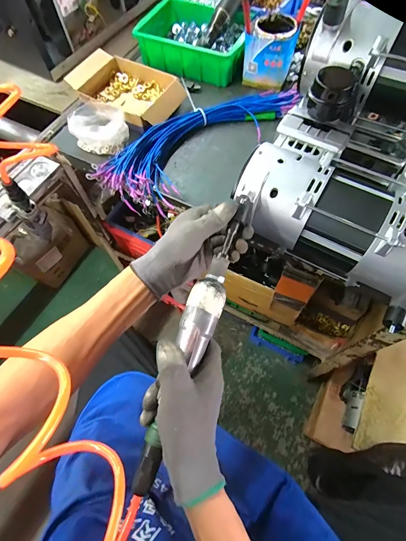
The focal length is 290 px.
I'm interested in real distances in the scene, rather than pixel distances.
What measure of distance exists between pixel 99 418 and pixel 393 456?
621mm

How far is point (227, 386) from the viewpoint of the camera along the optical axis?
1.107m

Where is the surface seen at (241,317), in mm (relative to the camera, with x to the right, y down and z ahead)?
(113, 137, 858)

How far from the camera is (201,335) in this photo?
32.9 centimetres

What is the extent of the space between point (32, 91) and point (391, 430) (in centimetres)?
119.4

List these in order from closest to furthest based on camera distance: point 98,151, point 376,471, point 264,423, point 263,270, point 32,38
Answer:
point 376,471, point 98,151, point 263,270, point 32,38, point 264,423

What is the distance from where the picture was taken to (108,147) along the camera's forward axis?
1.914 ft

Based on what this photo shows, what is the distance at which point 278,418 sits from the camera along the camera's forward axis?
3.422 feet

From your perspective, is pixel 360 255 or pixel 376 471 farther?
pixel 376 471

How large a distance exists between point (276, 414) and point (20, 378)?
0.944 meters

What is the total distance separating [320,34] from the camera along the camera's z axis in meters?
0.411

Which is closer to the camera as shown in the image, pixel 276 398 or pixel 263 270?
pixel 263 270

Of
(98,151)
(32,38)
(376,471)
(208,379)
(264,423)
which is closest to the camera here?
(208,379)

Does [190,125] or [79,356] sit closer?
[79,356]

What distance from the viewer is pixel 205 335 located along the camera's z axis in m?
0.330

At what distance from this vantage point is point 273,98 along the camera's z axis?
604mm

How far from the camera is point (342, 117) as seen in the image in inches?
17.58

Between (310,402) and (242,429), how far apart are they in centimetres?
26.8

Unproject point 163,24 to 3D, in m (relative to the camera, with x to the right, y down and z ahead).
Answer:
(-0.100, -0.625, 0.743)

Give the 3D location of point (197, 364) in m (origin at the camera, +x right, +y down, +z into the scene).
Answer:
(-0.006, 0.103, 0.322)

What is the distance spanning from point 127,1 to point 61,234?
78.3 centimetres

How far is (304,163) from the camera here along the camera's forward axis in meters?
0.389

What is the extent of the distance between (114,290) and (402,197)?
37.3cm
